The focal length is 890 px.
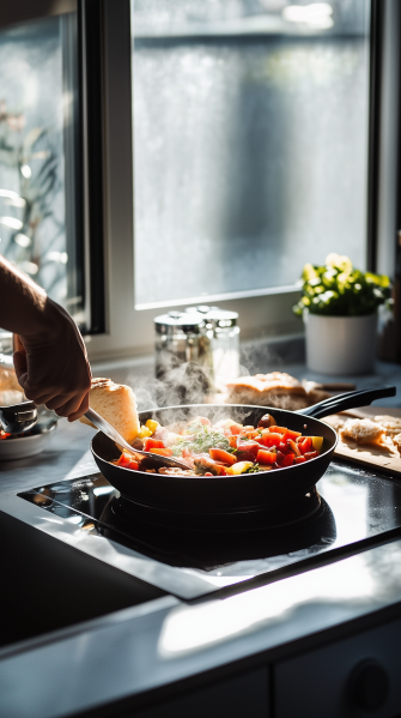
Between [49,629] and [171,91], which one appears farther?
[171,91]

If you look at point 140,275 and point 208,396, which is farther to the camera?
point 140,275

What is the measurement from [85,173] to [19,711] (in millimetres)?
1356

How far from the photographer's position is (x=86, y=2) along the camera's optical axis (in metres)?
1.84

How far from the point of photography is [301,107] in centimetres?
232

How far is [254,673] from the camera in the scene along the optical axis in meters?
0.83

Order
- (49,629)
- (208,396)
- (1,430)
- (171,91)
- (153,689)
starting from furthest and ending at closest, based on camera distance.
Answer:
(171,91) → (208,396) → (1,430) → (49,629) → (153,689)

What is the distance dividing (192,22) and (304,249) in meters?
0.67

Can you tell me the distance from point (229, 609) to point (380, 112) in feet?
6.07

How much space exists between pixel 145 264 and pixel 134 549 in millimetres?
1100

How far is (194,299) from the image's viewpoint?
2.15m

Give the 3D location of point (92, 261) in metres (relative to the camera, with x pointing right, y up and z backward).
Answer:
(-0.24, 0.21, -1.95)

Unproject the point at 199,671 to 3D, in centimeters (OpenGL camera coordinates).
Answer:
(0, -28, -78)

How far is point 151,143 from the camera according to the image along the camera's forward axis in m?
2.03

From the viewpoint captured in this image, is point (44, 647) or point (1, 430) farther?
point (1, 430)

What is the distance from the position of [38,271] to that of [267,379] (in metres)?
0.54

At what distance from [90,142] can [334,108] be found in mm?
801

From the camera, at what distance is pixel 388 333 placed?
2248 millimetres

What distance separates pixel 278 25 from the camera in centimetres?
221

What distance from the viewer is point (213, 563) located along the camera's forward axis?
1.02 m

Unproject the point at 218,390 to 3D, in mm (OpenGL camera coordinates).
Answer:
(36, -62, -1772)

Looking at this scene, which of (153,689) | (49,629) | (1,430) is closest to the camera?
(153,689)

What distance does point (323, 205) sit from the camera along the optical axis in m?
2.41
